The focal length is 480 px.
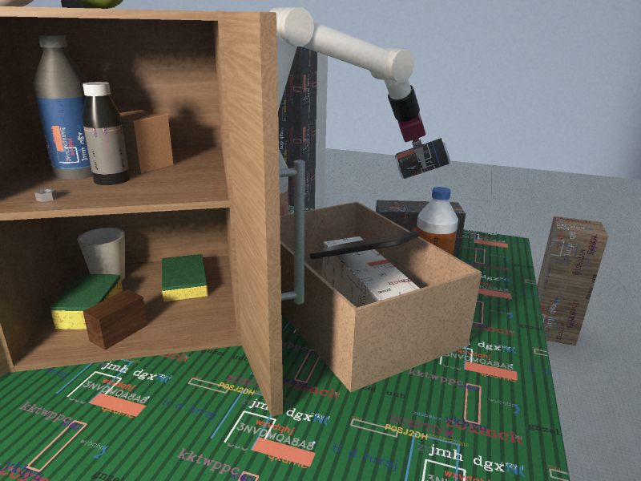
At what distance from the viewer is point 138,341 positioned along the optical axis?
2.206 feet

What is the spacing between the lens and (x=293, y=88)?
2.174 meters

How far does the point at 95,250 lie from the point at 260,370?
0.366 metres

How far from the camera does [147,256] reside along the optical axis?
34.72 inches

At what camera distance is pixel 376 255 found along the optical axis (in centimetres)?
77.2

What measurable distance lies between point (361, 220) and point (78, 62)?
0.516 meters

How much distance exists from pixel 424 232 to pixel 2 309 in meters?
0.618

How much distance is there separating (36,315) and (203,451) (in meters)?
0.367

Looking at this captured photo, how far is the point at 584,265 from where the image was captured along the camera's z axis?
6.855 feet

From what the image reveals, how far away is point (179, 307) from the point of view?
2.465 feet

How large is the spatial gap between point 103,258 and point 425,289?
51.3 centimetres

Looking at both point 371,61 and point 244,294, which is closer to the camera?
point 244,294

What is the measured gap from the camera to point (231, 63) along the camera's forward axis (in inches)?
19.52

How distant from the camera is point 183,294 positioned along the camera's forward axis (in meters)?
0.766

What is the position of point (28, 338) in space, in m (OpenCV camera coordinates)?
(-0.406, 0.136, 0.672)

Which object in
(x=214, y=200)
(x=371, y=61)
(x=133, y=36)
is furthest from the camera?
(x=371, y=61)

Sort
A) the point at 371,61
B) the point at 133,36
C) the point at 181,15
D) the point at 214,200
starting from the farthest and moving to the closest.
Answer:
the point at 371,61 → the point at 133,36 → the point at 214,200 → the point at 181,15

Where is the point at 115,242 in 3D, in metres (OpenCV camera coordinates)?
(-0.330, 0.003, 0.778)

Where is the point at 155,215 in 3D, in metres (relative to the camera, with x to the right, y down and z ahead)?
(-0.292, -0.045, 0.854)

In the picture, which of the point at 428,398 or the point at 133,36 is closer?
the point at 428,398

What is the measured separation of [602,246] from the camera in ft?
6.675

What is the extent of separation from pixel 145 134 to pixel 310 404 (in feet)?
1.385

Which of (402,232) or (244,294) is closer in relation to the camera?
(244,294)
